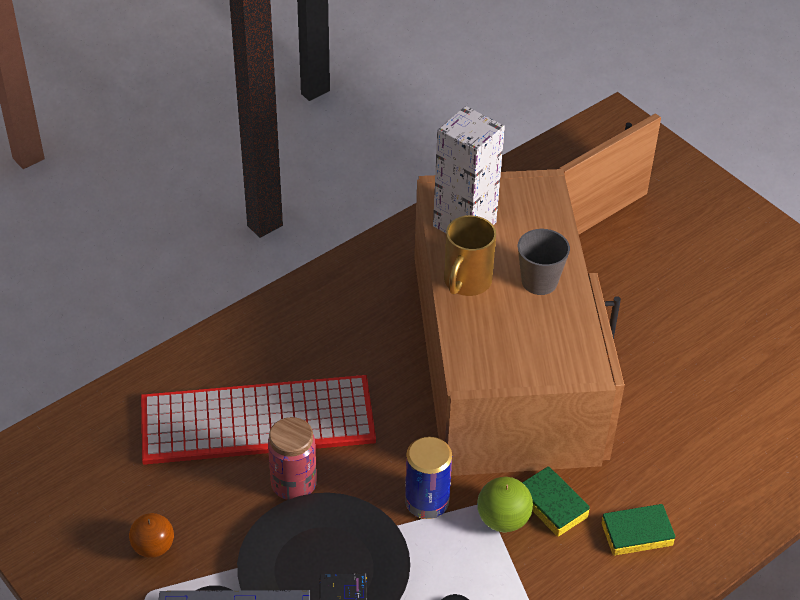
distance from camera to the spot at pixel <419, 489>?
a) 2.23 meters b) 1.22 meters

a

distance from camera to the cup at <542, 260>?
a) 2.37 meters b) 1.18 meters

a

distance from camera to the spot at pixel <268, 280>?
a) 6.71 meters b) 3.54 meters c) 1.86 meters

b

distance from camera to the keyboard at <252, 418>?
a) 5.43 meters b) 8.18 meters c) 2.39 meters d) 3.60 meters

c

